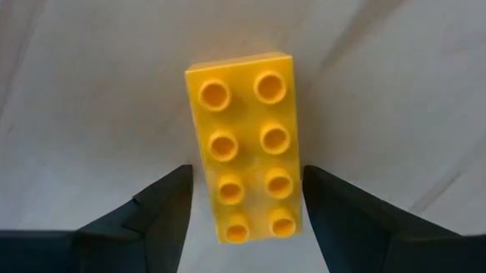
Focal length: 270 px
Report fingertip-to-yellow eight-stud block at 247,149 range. 0.9 inches
